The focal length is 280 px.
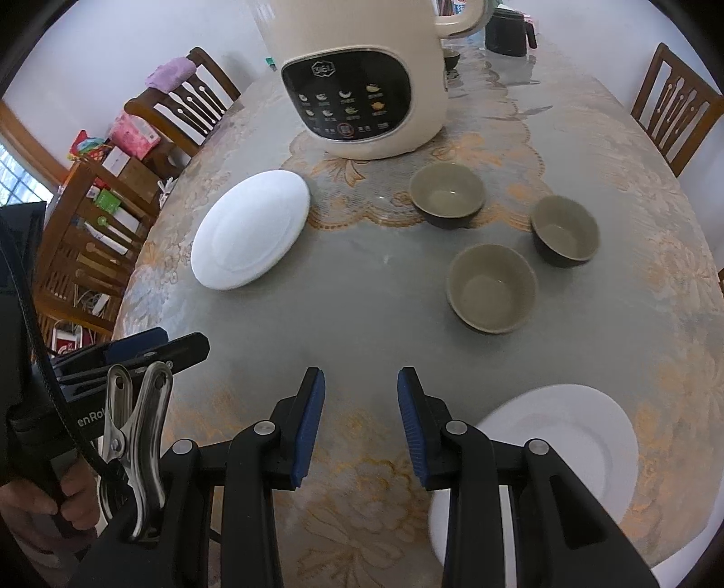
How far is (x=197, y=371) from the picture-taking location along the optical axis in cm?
22.4

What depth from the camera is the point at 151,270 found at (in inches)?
12.09

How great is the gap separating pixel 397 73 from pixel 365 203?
0.124 metres

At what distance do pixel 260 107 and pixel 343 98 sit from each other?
361mm

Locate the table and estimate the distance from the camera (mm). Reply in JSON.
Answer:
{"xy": [362, 307], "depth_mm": 207}

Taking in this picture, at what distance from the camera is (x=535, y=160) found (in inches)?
8.61

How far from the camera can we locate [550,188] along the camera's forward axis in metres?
0.204

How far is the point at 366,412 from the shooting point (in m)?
0.178

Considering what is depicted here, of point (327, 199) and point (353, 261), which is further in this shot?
point (327, 199)

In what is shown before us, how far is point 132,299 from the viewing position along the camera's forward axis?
0.984ft

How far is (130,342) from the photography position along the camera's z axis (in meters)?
0.152

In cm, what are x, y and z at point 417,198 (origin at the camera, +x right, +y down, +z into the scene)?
(4.2, -8.2, 20.2)

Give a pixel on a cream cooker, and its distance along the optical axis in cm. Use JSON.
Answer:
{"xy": [362, 91], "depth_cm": 17.4}

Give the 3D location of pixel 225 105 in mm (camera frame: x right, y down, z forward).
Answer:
(-544, -782, 788)

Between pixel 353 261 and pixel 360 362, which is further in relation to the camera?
pixel 353 261

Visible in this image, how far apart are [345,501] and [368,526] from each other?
25 mm

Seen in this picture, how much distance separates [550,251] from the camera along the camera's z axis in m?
0.156

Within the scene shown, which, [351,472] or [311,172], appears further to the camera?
[311,172]

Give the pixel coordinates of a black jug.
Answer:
[509,29]

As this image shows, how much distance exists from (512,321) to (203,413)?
0.258m

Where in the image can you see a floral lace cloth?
(656, 280)
